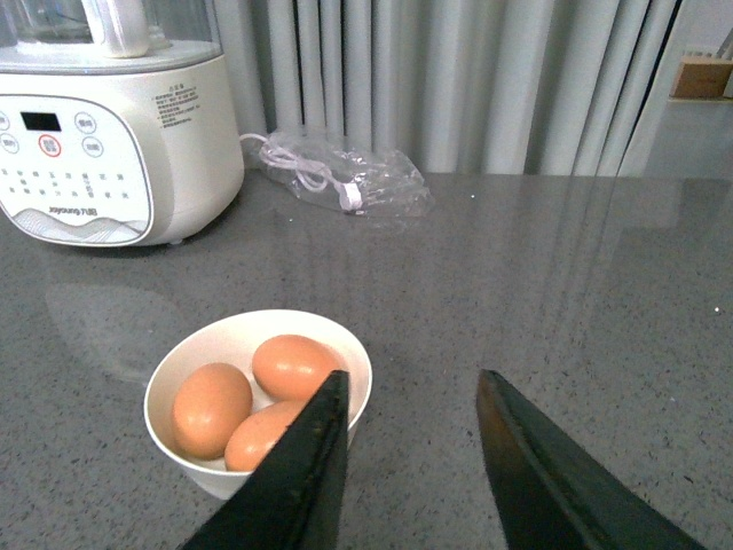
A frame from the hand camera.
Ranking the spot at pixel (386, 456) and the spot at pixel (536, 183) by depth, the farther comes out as the spot at pixel (536, 183).
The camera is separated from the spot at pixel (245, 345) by 28.5 cm.
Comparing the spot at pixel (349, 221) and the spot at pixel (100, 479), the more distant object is the spot at pixel (349, 221).
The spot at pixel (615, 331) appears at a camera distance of 35.1 cm.
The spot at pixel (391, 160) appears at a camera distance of 52.8 cm.
